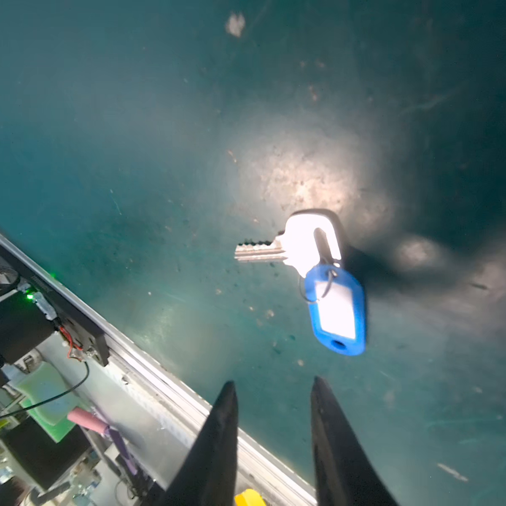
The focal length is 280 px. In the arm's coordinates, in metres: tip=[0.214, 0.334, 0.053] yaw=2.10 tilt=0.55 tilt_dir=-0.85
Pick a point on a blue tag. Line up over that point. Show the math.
Blue tag: pixel (338, 310)
Going straight down, the gripper lands at: (310, 313)
Gap right in the picture ~ 0.011 m
Gap up in the picture ~ 0.009 m
Picture right, in the arm's axes = (cos(yaw), sin(yaw)) = (cos(2.10), sin(2.10)) = (-0.505, 0.863)
Picture up, in the arm's axes = (-sin(yaw), cos(yaw)) = (-0.863, -0.505)
Move = gap right * picture right + gap up * picture up = 0.011 * (-0.505, 0.863) + 0.009 * (-0.863, -0.505) = (-0.013, 0.005) m
New position = tip + move = (0.214, 0.334) + (-0.013, 0.005) = (0.201, 0.339) m
Distance to move = sqrt((-0.013)**2 + 0.005**2) = 0.014 m
Lined up before moving (within 0.02 m)? 0.014 < 0.02, so yes
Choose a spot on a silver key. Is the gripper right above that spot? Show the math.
Silver key: pixel (293, 248)
Going straight down, the gripper lands at: (310, 313)
Gap right in the picture ~ -0.010 m
Gap up in the picture ~ 0.028 m
Picture right, in the arm's axes = (cos(yaw), sin(yaw)) = (cos(2.10), sin(2.10)) = (-0.505, 0.863)
Picture up, in the arm's axes = (-sin(yaw), cos(yaw)) = (-0.863, -0.505)
Move = gap right * picture right + gap up * picture up = -0.010 * (-0.505, 0.863) + 0.028 * (-0.863, -0.505) = (-0.019, -0.023) m
New position = tip + move = (0.214, 0.334) + (-0.019, -0.023) = (0.195, 0.311) m
Distance to move = sqrt((-0.019)**2 + (-0.023)**2) = 0.030 m
Lined up (within 0.02 m)? 0.030 >= 0.02, so no
